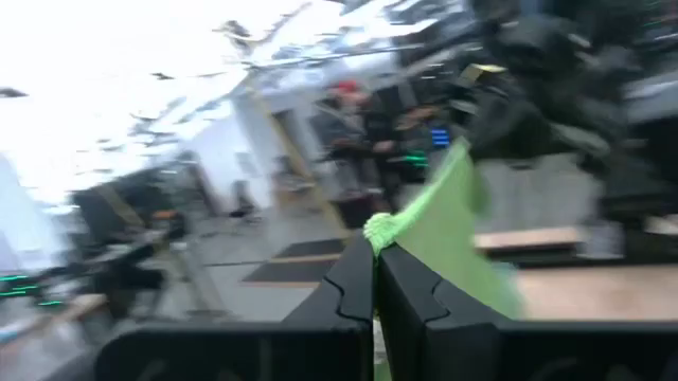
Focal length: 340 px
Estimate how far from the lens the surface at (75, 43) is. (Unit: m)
Estimated at 3.71 metres.

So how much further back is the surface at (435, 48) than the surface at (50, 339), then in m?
Around 1.88 metres, I think.

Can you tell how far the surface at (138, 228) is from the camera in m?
2.56 metres, roughly.

